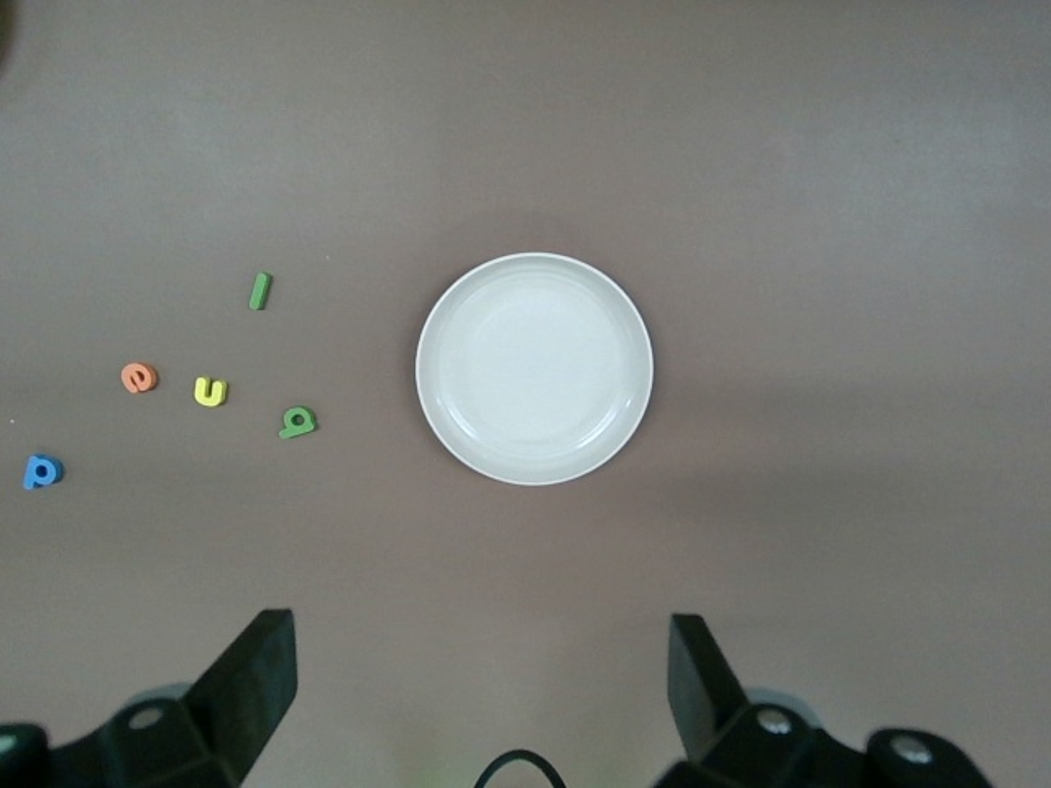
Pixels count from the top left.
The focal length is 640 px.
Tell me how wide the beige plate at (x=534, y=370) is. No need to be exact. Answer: 0.20 m
